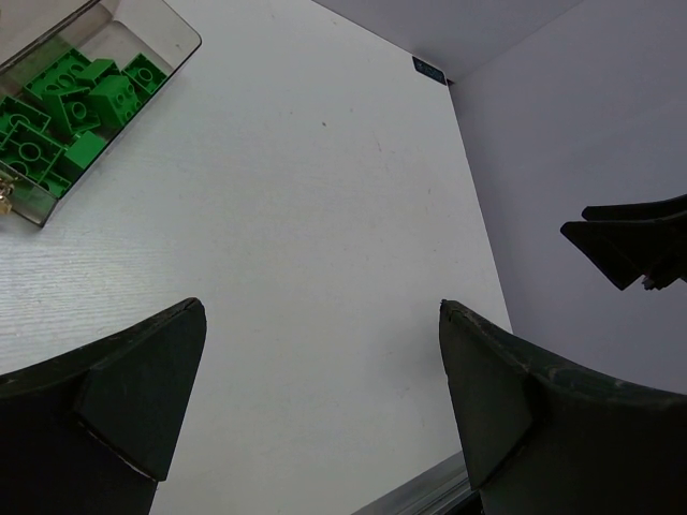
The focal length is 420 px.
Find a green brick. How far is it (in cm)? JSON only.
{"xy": [101, 69], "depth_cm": 35.7}
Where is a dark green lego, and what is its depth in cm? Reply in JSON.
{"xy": [115, 101], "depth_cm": 34.6}
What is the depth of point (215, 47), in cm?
49.4
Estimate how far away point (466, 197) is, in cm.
80.7
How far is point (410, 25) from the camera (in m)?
0.745
